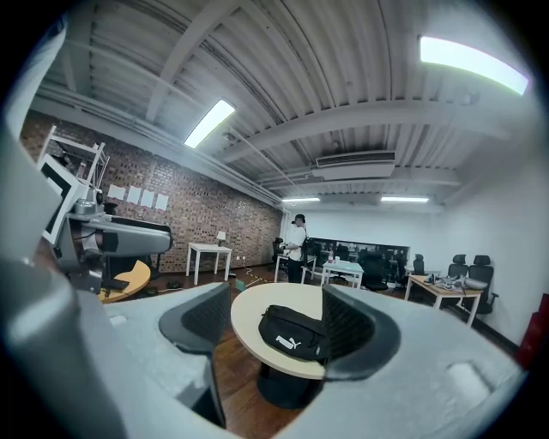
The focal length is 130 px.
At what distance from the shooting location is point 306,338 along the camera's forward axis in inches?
15.58

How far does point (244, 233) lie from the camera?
12.770 ft

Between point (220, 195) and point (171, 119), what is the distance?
78.18 inches

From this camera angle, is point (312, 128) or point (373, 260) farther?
point (373, 260)

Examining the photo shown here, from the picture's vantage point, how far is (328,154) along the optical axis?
7.830ft

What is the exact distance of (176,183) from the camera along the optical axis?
2.209m

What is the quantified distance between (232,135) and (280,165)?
172.4 centimetres

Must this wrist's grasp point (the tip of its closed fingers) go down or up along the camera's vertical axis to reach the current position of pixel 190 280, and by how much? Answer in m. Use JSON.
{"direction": "down", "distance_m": 1.158}

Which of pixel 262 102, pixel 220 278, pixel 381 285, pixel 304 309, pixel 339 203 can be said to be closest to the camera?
pixel 304 309

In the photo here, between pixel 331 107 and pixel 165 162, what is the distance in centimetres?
301.8

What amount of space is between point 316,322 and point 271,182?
350.1 cm

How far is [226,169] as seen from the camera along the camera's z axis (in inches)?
109.18

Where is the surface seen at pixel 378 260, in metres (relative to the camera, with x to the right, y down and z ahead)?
(2.335, 0.901, 2.455)

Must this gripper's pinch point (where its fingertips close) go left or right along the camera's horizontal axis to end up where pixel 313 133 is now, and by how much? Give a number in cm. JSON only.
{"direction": "right", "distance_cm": 51.4}

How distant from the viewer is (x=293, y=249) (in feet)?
7.135

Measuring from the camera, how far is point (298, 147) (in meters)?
2.336

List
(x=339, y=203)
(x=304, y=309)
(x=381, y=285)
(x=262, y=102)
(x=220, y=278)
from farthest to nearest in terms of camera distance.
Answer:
(x=339, y=203) > (x=220, y=278) > (x=381, y=285) > (x=262, y=102) > (x=304, y=309)

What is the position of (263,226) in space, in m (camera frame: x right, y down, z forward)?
(-0.464, 0.210, 4.614)

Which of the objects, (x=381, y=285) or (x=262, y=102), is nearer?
(x=262, y=102)

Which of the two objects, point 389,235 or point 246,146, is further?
point 389,235

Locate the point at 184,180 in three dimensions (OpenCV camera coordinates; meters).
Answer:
(-1.953, -0.862, 2.354)

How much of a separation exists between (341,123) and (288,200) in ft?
8.999

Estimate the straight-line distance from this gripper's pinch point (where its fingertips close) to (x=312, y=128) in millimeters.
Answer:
1972

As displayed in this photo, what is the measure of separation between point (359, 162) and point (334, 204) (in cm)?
218.2

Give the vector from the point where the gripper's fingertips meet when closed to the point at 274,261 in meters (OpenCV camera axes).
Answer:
(-0.054, 1.337, 4.164)

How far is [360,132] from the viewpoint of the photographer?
1621mm

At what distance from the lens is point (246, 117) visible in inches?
67.23
